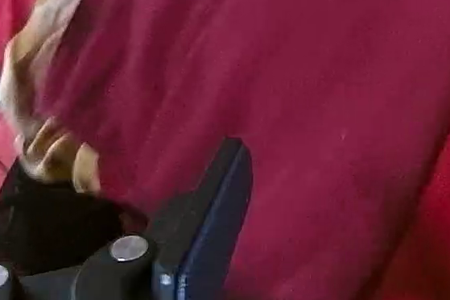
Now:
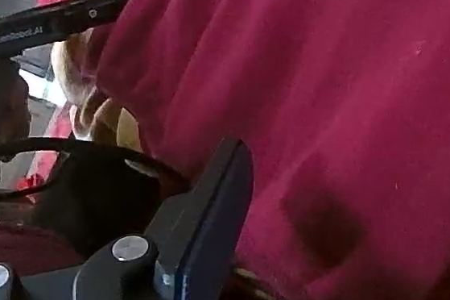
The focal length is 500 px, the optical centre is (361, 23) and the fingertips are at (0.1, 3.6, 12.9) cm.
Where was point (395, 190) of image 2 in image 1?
[327, 230]
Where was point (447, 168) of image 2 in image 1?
[364, 217]
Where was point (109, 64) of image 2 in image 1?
[71, 109]
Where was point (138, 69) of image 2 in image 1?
[98, 117]
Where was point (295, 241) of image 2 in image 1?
[257, 261]
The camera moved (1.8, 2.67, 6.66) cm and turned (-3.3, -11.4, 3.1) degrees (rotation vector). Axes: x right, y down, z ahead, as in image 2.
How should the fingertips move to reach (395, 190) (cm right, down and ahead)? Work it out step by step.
In image 1: (327, 230)
Lens distortion: too large to triangulate
Depth: about 14.0 cm
Right of the camera: about 1.0 cm
Down from the camera: about 4.9 cm
From the fingertips = (right, down, depth) - fingertips = (1.0, 4.9, 14.0) - (0.1, 3.6, 12.9) = (0.9, 1.3, 1.1) cm
If I closed now, would that point be between the fingertips? maybe
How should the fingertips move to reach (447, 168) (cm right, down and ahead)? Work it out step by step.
In image 1: (364, 217)
Lens distortion: too large to triangulate
Depth: about 13.2 cm
Right of the camera: about 2.4 cm
Down from the camera: about 4.0 cm
From the fingertips = (right, down, depth) - fingertips = (2.4, 4.0, 13.2) - (0.1, 3.6, 12.9) = (2.3, 0.4, 0.3) cm
If I closed now, would that point be between the fingertips? maybe
